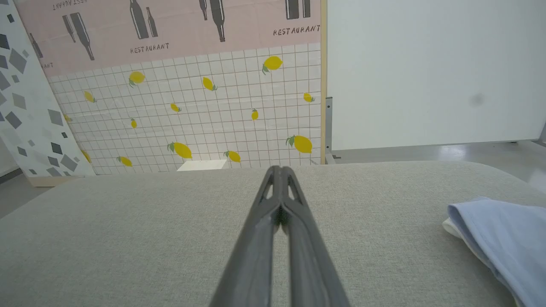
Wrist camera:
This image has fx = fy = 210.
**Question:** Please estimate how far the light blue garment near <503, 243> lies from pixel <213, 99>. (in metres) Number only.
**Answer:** 0.920

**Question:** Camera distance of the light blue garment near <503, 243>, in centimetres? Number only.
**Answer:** 20.1

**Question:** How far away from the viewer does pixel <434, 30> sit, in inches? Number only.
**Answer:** 34.2

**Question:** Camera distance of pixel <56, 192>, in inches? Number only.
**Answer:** 19.1

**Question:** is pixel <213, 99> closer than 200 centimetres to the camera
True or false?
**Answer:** true

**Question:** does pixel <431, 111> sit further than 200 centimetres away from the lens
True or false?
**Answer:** false

